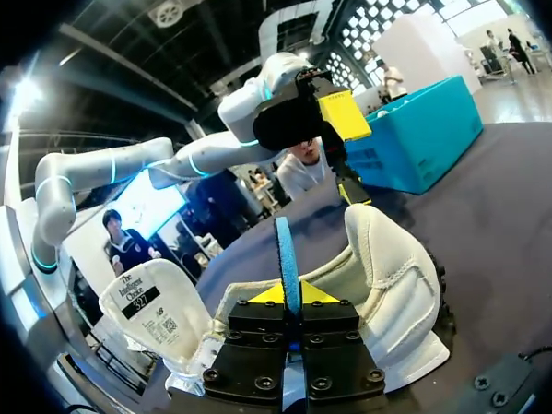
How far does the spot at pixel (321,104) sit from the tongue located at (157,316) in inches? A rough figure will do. 8
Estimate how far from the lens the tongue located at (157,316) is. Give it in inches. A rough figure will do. 4
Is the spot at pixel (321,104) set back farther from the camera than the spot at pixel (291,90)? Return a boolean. false
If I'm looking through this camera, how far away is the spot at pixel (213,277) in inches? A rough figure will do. 24
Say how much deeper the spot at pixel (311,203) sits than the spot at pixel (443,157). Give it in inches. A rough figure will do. 15
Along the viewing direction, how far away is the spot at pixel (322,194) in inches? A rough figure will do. 24
